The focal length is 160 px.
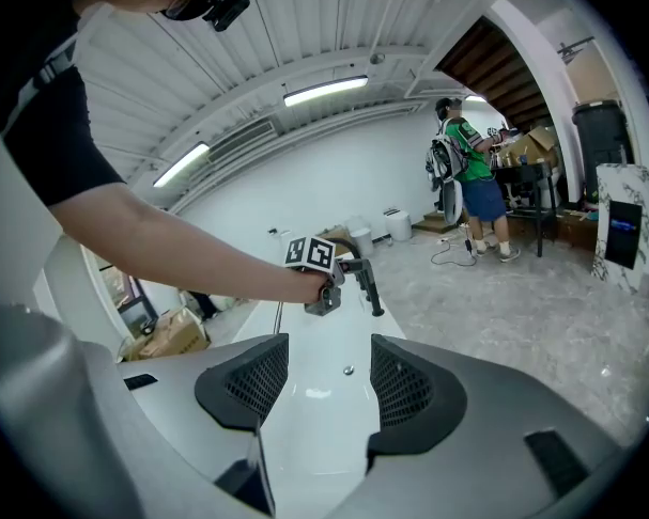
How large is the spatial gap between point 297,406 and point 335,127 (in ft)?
12.84

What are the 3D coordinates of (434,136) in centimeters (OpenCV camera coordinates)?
(256.2, -288.0, 276.2)

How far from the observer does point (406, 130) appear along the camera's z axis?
2.77 m

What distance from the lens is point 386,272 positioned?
2.00m

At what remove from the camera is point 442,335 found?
0.86 metres

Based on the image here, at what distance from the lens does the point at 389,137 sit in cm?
282.2

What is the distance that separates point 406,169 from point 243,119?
128.74 inches

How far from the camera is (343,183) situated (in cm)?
308.4

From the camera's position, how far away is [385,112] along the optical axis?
248.0 cm

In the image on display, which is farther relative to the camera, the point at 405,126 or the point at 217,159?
the point at 405,126

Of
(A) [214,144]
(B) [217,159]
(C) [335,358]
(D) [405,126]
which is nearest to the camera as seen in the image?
(C) [335,358]

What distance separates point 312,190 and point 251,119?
66.60 inches

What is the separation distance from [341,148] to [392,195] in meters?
1.45

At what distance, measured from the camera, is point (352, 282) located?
2.838 ft

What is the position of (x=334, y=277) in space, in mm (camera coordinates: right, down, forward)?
(19, 35, 320)

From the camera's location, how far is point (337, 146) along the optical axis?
288.6cm

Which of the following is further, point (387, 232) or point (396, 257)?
point (387, 232)

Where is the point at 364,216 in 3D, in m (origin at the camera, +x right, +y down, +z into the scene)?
(0.827, -0.907, 3.266)

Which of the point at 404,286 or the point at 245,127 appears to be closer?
the point at 404,286

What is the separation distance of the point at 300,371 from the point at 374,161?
3635 mm

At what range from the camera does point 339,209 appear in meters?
3.22

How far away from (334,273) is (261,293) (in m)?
0.14

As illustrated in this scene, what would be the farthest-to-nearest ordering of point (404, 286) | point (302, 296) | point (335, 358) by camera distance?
point (404, 286), point (335, 358), point (302, 296)
